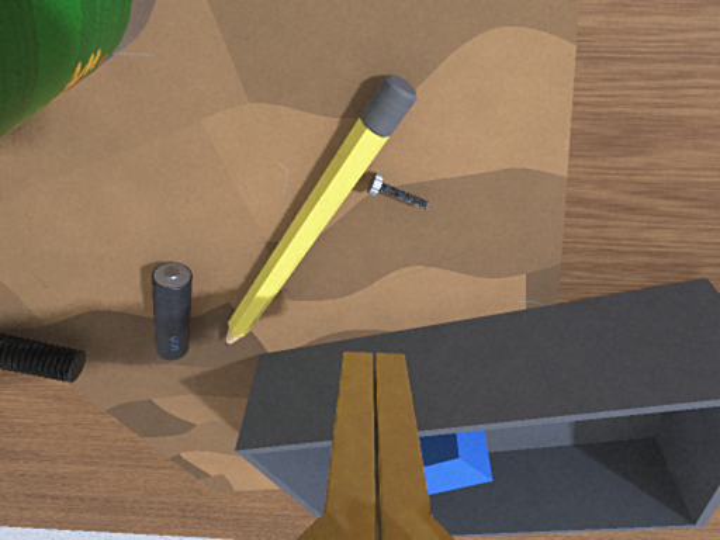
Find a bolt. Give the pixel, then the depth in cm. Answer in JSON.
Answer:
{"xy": [394, 191], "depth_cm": 13.5}

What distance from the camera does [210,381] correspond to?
0.230 meters

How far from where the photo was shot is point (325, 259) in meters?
0.163

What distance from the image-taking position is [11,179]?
0.144 m

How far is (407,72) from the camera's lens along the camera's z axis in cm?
11.4

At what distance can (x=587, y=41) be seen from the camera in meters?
0.108

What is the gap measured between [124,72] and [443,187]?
9.9 centimetres

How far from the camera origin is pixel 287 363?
199mm

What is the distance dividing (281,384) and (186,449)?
15.0 cm

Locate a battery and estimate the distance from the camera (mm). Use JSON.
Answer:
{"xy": [172, 310], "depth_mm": 167}

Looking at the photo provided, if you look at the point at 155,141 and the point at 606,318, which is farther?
the point at 606,318

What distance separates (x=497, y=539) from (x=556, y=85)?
1.410ft

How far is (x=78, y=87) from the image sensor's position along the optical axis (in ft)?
0.398

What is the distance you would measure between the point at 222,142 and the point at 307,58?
3.8cm

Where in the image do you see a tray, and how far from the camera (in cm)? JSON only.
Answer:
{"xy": [529, 387], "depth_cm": 15.3}

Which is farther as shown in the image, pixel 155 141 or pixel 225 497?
pixel 225 497

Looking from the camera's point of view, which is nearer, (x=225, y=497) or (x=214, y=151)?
(x=214, y=151)

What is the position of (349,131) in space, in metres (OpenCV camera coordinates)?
(-0.003, -0.041, 0.127)

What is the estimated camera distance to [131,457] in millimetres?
309

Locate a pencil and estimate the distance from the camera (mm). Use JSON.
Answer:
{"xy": [326, 197], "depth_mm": 132}

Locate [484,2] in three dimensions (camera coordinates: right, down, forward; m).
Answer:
(0.030, -0.064, 0.102)
